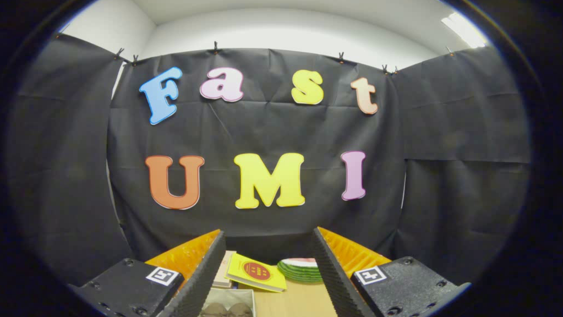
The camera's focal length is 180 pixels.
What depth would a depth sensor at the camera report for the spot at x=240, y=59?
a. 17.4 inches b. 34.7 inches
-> b
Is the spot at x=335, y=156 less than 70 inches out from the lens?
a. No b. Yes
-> b
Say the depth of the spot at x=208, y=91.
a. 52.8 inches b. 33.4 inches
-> b
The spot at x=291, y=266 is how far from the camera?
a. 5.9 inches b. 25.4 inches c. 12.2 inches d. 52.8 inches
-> b
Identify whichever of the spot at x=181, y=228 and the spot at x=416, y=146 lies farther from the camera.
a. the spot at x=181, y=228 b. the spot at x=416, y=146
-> b
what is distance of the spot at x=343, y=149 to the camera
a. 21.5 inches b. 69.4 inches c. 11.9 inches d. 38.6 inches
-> d
